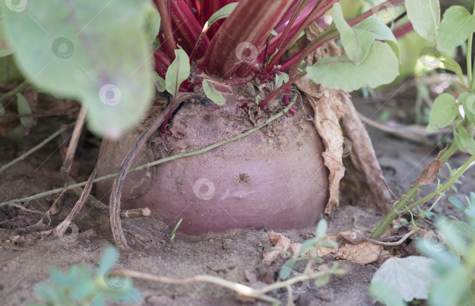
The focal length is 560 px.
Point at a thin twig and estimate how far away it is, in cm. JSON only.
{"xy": [128, 164], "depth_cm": 25.3}
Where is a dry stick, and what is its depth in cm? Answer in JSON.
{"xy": [227, 284], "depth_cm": 20.2}
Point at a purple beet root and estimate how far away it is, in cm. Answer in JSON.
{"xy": [226, 170], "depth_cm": 26.9}
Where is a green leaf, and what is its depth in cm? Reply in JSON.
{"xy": [357, 73], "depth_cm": 23.2}
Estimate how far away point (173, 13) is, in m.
0.27
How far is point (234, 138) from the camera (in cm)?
27.1
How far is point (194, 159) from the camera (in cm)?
26.9
